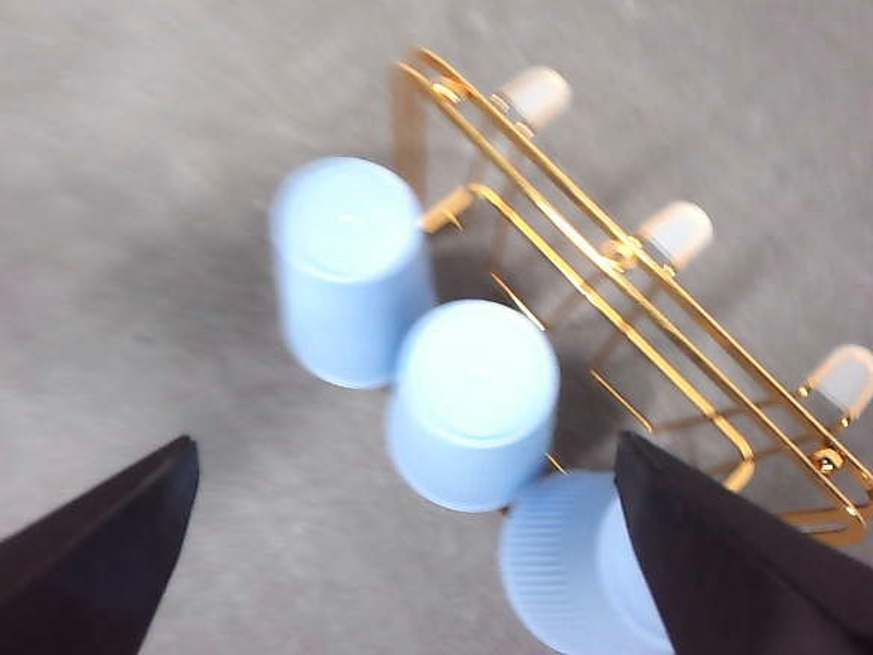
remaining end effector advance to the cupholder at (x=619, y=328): 27 centimeters
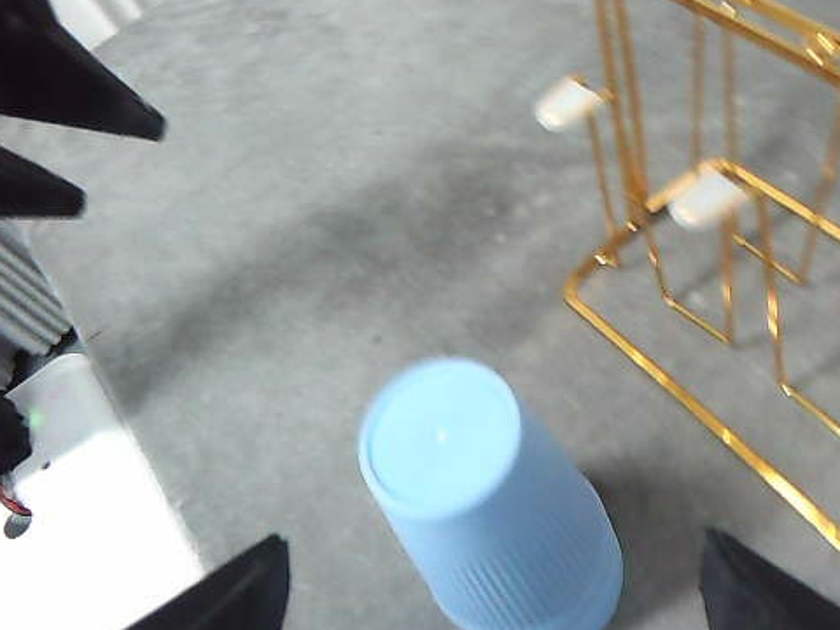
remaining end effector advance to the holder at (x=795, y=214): 34 centimeters
